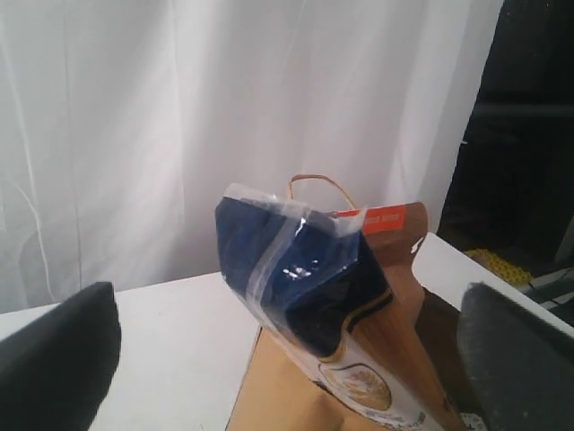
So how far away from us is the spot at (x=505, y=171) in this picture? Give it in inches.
109 inches

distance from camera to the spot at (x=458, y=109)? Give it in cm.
103 centimetres

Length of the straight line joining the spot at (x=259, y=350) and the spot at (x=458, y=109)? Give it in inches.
36 inches

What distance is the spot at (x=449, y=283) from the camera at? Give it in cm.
88 centimetres

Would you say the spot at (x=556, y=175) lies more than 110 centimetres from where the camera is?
yes

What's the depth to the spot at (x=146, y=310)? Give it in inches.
27 inches

